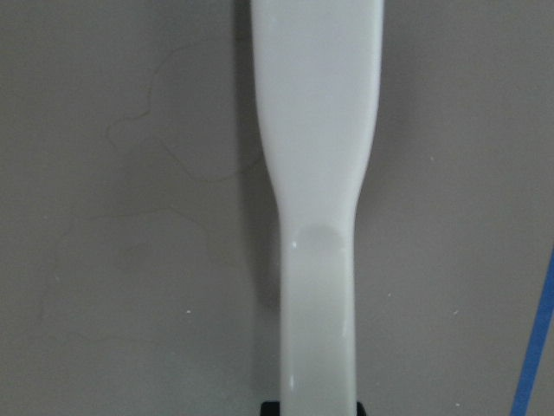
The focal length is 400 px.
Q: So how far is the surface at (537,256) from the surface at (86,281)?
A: 249 mm
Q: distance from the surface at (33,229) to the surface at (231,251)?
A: 102 mm
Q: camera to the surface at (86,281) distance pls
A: 214 mm
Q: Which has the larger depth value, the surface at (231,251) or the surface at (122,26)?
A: the surface at (231,251)
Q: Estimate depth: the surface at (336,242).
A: 150 mm
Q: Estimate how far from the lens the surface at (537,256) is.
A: 225 mm
